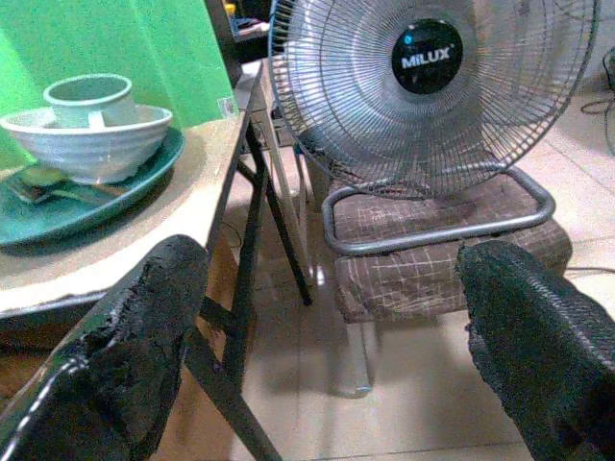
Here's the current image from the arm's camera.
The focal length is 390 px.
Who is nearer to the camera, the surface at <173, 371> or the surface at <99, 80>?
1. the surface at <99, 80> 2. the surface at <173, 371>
2

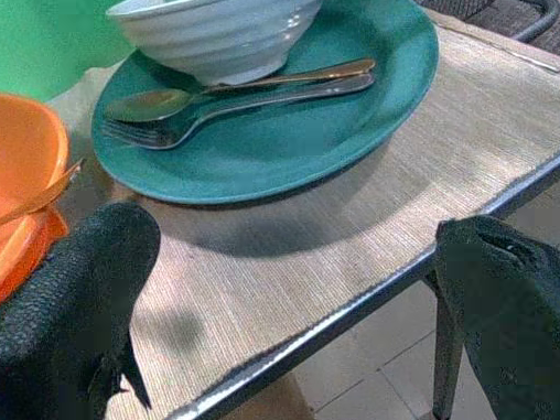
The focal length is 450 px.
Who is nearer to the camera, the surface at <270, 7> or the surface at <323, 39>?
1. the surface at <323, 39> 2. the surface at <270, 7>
2

